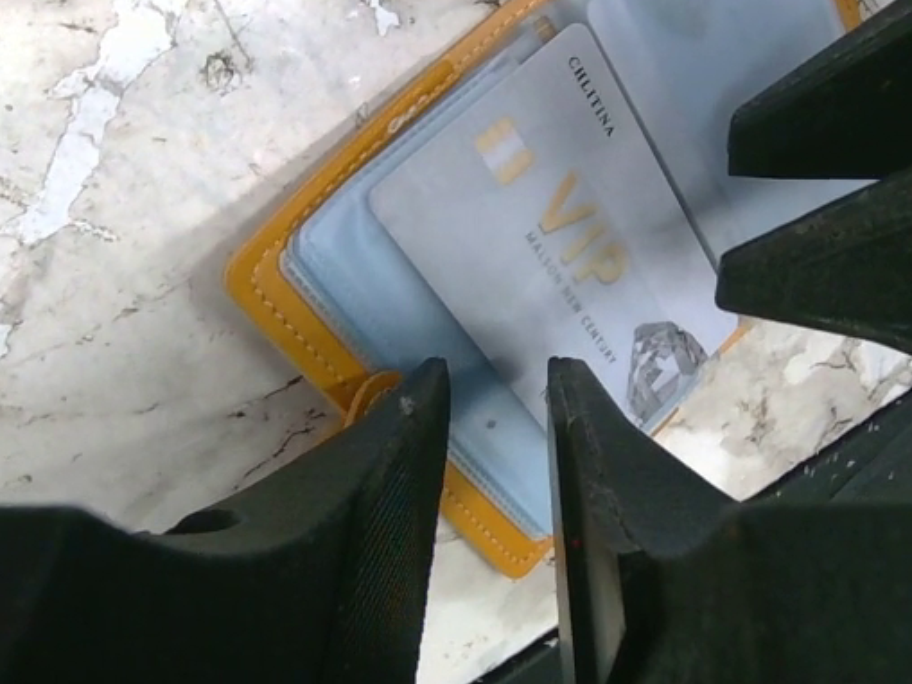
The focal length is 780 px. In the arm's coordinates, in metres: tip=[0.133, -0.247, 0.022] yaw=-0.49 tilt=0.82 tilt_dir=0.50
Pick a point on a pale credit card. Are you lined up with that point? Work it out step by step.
Pale credit card: pixel (530, 214)
Spot straight below the gripper: (480, 364)
Error right in the picture ≈ 0.010 m
Error up in the picture ≈ 0.029 m
Picture right, in the arm's axes = (cos(yaw), sin(yaw)) = (cos(-0.49), sin(-0.49)) = (0.882, -0.471)
Picture up, in the arm's axes = (-sin(yaw), cos(yaw)) = (0.471, 0.882)
Move = error right · picture right + error up · picture up = 0.010 · (0.882, -0.471) + 0.029 · (0.471, 0.882) = (0.022, 0.021) m
New position = tip + move = (0.133, -0.247) + (0.022, 0.021) = (0.155, -0.226) m
Length of the move = √(0.022² + 0.021²) = 0.030 m
Lined up (within 0.02 m)? 0.030 ≥ 0.02, so no
